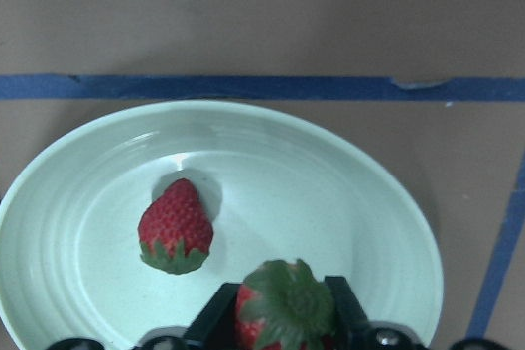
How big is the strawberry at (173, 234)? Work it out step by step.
Actual span ≈ 3.1 cm
Edges: (158, 199), (189, 271)
Apparent span = √((189 - 158)² + (271 - 199)²) = 78 px
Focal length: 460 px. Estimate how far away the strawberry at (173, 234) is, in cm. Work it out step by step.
Depth = focal length × actual span / apparent span = 460 × 3.1 / 78 = 18.3 cm
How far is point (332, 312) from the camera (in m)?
0.134
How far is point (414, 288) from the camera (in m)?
0.204
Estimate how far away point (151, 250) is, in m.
0.181
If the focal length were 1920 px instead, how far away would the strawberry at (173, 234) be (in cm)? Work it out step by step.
Depth = focal length × actual span / apparent span = 1920 × 3.1 / 78 = 76.3 cm
